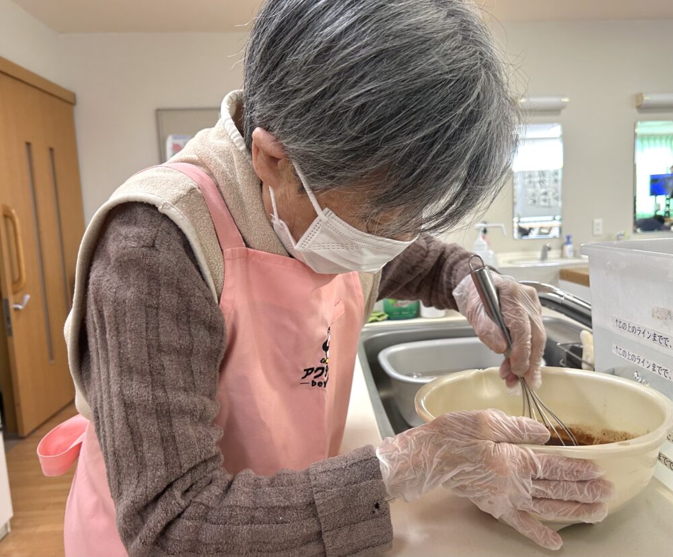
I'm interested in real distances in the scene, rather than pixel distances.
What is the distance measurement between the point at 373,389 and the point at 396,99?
0.71 meters

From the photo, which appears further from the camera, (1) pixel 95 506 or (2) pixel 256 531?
(1) pixel 95 506

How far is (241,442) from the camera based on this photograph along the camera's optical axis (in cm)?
60

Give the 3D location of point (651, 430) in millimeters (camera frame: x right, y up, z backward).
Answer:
(398, -192, -614)

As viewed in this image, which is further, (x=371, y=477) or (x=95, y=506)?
(x=95, y=506)

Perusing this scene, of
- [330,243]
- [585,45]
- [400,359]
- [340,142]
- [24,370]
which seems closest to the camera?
[340,142]

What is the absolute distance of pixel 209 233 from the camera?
0.54 metres

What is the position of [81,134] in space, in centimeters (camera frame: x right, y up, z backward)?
(-166, 94, -318)

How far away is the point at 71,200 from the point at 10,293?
0.85 metres

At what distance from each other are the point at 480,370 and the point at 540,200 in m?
2.84

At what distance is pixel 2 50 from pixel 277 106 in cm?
285

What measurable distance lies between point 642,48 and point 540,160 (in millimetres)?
1024

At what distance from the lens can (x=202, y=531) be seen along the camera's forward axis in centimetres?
45

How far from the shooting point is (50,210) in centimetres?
289

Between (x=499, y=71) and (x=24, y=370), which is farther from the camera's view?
(x=24, y=370)

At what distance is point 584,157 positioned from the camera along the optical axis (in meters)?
3.31

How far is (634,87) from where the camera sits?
3279mm

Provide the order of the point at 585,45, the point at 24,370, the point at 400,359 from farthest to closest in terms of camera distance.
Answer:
the point at 585,45
the point at 24,370
the point at 400,359

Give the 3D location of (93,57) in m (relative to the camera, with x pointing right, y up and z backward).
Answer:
(-1.55, 1.42, -3.12)

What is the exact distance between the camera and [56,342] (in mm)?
2932

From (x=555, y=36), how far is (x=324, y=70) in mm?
3453

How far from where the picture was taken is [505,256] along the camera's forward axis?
10.8ft

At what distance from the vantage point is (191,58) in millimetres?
3131
